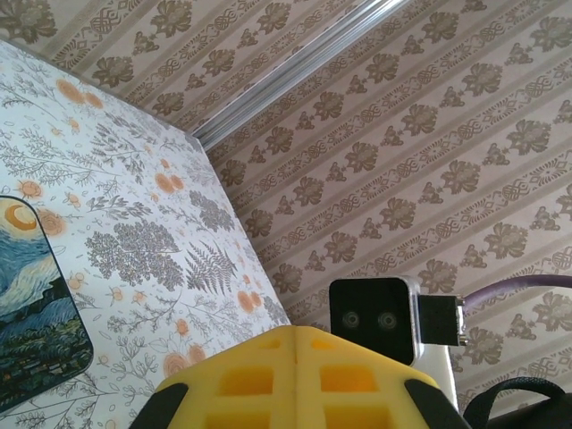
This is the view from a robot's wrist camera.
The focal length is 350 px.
Range to the point at (47, 282)? Measure in millimeters.
224
Range to the box @ (36, 304)? Measure in millimeters.
210
Range to the point at (180, 284)? Measure in millimeters.
467
Range to the point at (342, 29)? Measure in millimeters.
747
Range to the point at (116, 212)? Measure in millimeters.
433
Range to the point at (192, 152)? Measure in millimeters.
744
How far off is the point at (180, 284) from the box @ (36, 304)? Measure in millimeters.
260
Depth estimate for the point at (144, 212), please. Measure in millimeters.
482
